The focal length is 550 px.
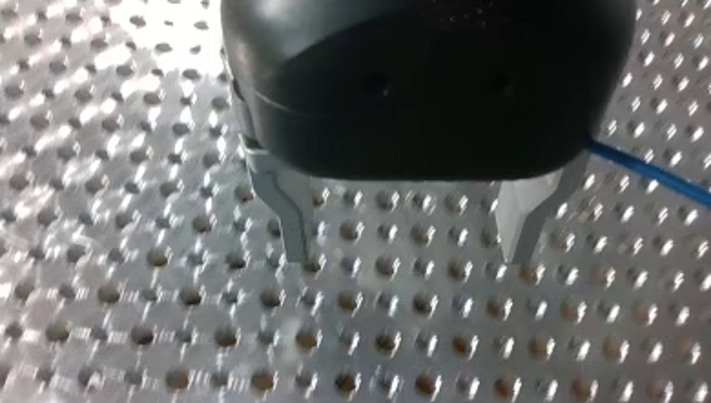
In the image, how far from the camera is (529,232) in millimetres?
152

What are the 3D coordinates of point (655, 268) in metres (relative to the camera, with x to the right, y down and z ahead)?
(0.120, 0.027, 0.219)

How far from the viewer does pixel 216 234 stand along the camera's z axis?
212mm

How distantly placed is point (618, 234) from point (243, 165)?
0.514 ft

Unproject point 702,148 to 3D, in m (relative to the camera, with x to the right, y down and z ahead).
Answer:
(0.157, -0.024, 0.249)

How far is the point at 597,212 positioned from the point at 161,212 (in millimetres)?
176

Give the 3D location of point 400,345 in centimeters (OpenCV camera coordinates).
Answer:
(1.6, 5.2, 19.6)

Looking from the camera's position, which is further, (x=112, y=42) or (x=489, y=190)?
(x=112, y=42)

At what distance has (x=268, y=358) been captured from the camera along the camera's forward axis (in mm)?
191

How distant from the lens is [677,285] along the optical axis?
21.6 centimetres

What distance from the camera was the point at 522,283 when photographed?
212 millimetres

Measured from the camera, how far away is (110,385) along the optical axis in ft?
0.604

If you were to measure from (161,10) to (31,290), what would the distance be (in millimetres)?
140

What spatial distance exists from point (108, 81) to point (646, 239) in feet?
0.774

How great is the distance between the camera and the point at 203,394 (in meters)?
0.184

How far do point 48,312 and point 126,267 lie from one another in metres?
0.029

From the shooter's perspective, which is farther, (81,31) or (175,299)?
(81,31)

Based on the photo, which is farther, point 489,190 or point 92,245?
point 489,190

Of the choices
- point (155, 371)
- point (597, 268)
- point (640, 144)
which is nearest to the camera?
point (155, 371)

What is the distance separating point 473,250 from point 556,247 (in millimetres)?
35

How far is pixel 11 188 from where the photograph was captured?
0.215m

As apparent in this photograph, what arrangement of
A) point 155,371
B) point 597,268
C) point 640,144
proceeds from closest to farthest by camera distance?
point 155,371, point 597,268, point 640,144

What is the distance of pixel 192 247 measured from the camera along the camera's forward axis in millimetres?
209
